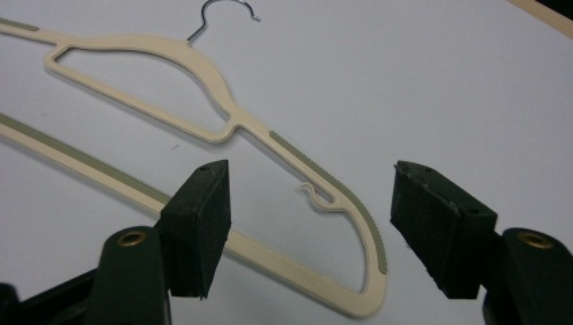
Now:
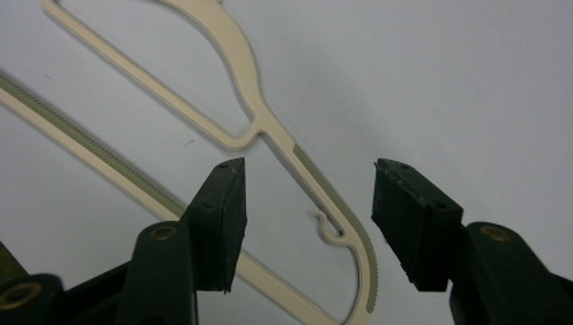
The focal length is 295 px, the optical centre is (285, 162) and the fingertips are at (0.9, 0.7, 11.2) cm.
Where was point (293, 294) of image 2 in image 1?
[298, 269]
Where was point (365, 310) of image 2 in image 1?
[379, 272]
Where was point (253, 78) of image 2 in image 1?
[224, 88]
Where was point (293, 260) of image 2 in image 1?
[290, 235]
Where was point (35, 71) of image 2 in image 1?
[33, 111]
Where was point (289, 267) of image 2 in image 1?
[288, 242]
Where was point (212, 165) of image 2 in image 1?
[194, 167]
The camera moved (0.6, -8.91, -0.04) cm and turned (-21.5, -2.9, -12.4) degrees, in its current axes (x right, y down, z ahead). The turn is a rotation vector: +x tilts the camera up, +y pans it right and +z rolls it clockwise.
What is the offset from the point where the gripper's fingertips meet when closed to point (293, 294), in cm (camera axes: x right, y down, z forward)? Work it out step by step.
Same point in image 1: (298, 269)
Lens distortion: small
With the camera's turn undone = (298, 269) rotated by (21.5, 2.9, 12.4) degrees = (301, 157)
Disparity in y = 157 - 294 = -137 px
Pixels from centre = 157 - 162 = -5 px
Depth = (focal length * move down - pixels from centre * move ahead) / disparity = (295 * (-8.91) - (-5) * (-0.04)) / (-137) = (-2628.45 - 0.2) / (-137) = -2628.65 / (-137) = 19.2 cm
Right of the camera = (x - centre x) * depth / focal length = (293 - 285) * 19.2 / 295 = 0.5 cm
Down from the camera = (y - centre y) * depth / focal length = (294 - 162) * 19.2 / 295 = 8.6 cm
Offset = (right, down, depth) - fingertips = (0.5, 8.6, 19.2) - (0.9, 0.7, 11.2) = (-0.4, 7.9, 8.0) cm
Between the fingers? no
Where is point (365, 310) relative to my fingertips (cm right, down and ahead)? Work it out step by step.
Same point in image 1: (379, 272)
Lens distortion: small
With the camera's turn undone = (379, 272) rotated by (21.5, 2.9, 12.4) degrees = (375, 176)
Disparity in y = 176 - 310 = -134 px
Pixels from centre = 176 - 162 = 14 px
Depth = (focal length * move down - pixels from centre * move ahead) / disparity = (295 * (-8.91) - 14 * (-0.04)) / (-134) = (-2628.45 - (-0.56)) / (-134) = -2627.89 / (-134) = 19.6 cm
Right of the camera ≈ 5.3 cm
Down from the camera ≈ 10.0 cm
Offset = (right, down, depth) - fingertips = (5.3, 10.0, 19.6) - (0.9, 0.7, 11.2) = (4.4, 9.3, 8.4) cm
Between the fingers? no
